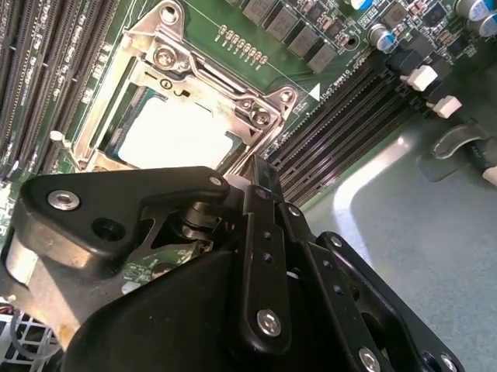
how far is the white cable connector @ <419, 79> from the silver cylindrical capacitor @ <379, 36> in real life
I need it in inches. 0.9
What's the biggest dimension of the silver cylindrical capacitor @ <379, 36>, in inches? 0.4
